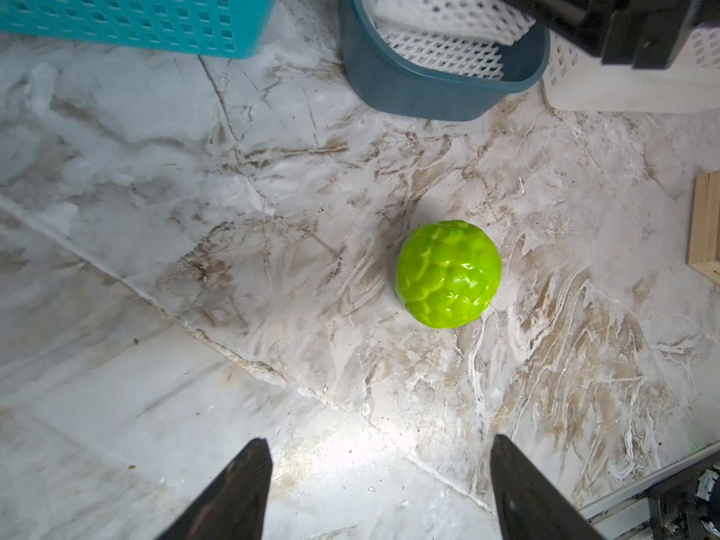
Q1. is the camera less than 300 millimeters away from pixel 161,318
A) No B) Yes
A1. B

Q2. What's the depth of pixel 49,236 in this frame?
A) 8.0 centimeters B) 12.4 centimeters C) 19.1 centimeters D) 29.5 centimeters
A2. C

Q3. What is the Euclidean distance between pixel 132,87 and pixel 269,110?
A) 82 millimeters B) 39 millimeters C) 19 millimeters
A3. A

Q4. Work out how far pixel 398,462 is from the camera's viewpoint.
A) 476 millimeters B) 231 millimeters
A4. B

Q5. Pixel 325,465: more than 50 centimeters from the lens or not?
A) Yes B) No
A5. B

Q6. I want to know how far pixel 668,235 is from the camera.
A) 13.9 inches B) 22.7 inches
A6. A

